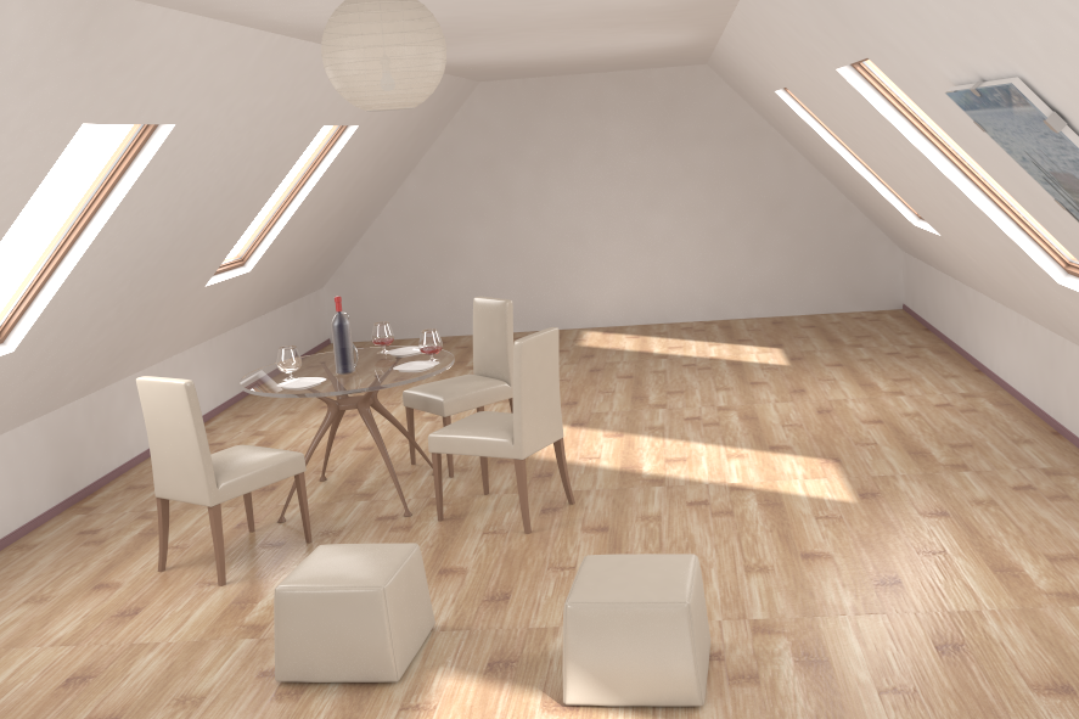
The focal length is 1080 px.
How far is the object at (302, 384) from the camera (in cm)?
579.4
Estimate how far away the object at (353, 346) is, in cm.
617.4
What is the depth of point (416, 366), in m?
6.005
